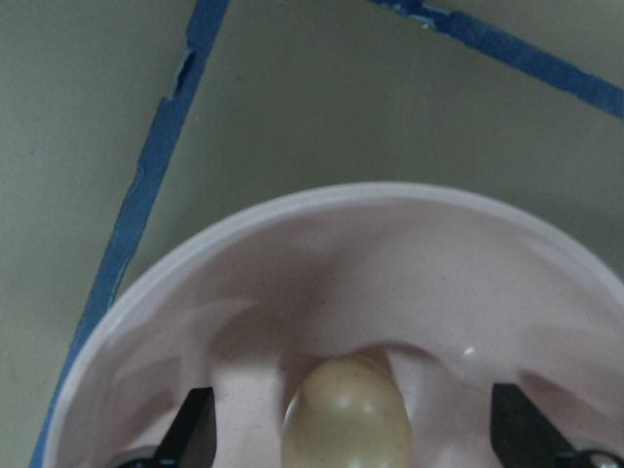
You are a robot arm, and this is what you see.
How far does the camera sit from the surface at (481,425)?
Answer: About 16.6 centimetres.
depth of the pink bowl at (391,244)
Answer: About 15.9 centimetres.
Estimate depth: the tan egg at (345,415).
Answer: About 14.0 centimetres.
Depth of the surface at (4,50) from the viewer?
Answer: About 15.0 centimetres.
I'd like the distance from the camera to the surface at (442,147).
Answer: About 16.4 centimetres.
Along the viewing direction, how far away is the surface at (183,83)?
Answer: About 15.5 centimetres.
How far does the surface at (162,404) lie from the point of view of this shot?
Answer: About 16.2 centimetres.
